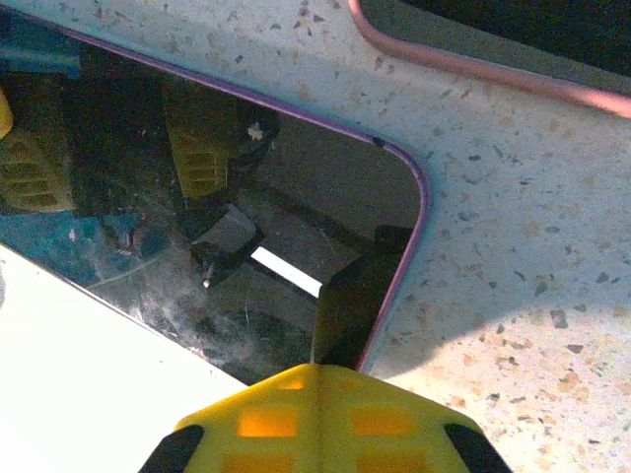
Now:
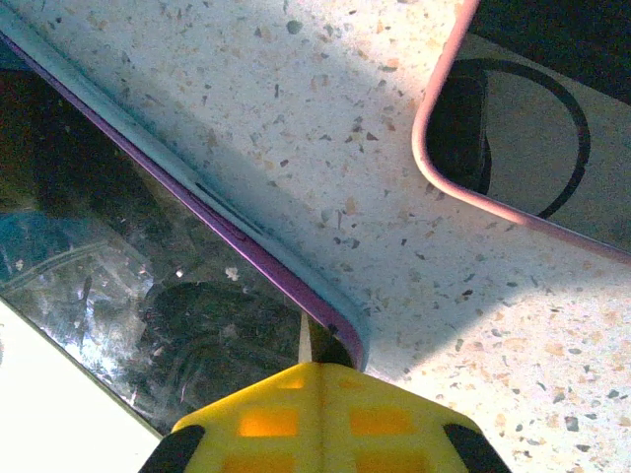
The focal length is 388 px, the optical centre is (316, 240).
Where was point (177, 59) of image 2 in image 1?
out of view
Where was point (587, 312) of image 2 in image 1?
[560, 181]
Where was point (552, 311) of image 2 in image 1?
[521, 184]
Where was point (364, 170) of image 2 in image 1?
[313, 54]
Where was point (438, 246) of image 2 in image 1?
[393, 125]
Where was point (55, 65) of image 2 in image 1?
out of view
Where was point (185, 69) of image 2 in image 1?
out of view
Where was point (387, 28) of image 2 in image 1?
out of view
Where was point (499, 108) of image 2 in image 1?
out of view
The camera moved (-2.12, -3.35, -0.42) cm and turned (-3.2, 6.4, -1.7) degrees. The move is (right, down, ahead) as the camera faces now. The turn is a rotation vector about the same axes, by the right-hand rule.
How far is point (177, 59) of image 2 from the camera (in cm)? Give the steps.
Same point in image 1: out of view, so can't triangulate
Estimated depth ≈ 9.7 cm
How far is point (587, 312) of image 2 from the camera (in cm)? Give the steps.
Same point in image 1: (560, 181)
Lens distortion: small
Without the rotation = (560, 181) rotated by (3.2, -6.4, 1.7) degrees = (507, 169)
Parallax in y = 169 - 312 = -143 px
Pixels from centre = 169 - 240 = -71 px
Depth = (focal length * move down - pixels from centre * move ahead) / parallax = (388 * (-3.35) - (-71) * (-0.42)) / (-143) = (-1299.8 - 29.82) / (-143) = -1329.62 / (-143) = 9.3 cm
